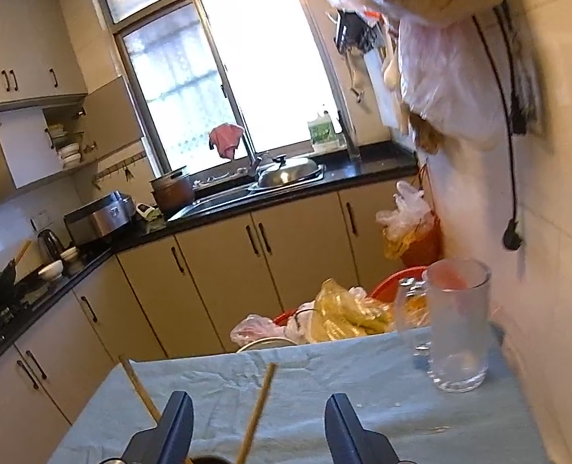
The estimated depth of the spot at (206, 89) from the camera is 198 cm.
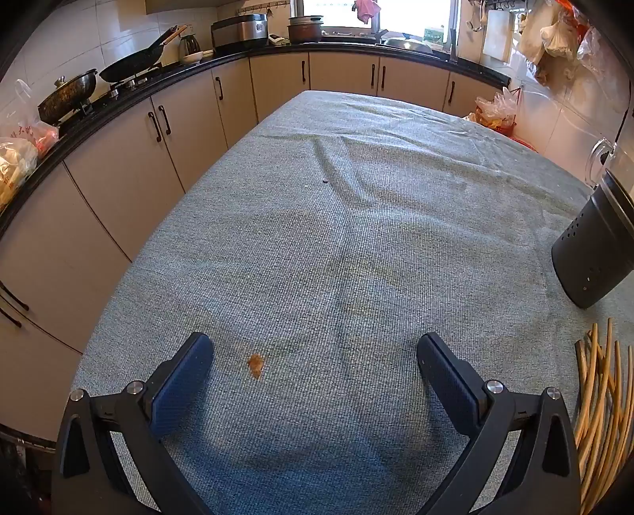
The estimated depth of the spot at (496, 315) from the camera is 12 cm.
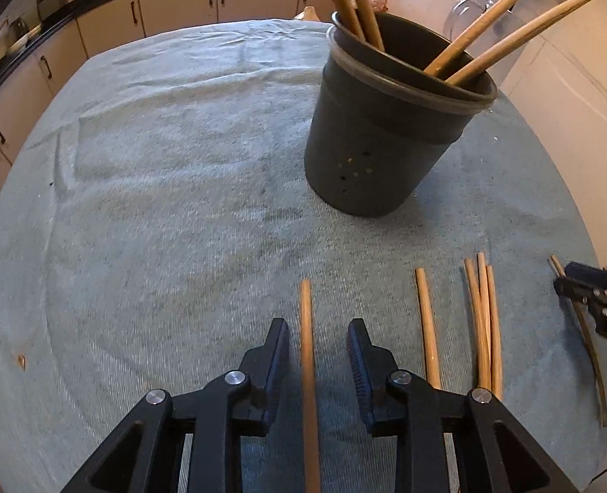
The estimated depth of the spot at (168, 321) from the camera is 12 cm.
